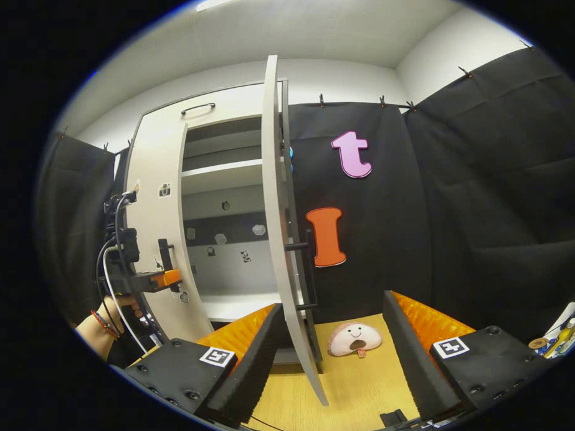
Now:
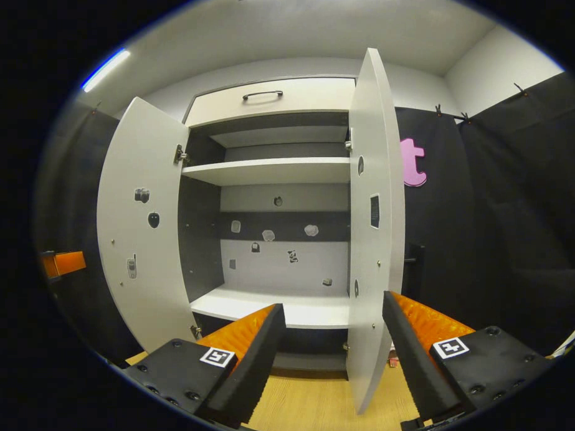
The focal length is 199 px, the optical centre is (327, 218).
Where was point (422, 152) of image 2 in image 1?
[365, 144]
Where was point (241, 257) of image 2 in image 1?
[199, 262]
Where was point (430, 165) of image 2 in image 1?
[374, 155]
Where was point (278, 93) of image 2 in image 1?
[211, 105]
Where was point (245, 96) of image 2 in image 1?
[183, 111]
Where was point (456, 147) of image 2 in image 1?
[401, 135]
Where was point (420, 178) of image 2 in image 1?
[364, 169]
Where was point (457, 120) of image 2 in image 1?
[402, 109]
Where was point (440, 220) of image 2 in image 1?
[389, 207]
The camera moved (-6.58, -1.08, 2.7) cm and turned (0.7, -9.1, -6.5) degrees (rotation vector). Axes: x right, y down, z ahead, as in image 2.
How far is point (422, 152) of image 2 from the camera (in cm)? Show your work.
In image 1: (365, 144)
Lens distortion: too large to triangulate
Depth ~ 65.3 cm
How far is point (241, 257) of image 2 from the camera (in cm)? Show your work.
In image 1: (199, 262)
Lens distortion: too large to triangulate
Depth ~ 52.3 cm
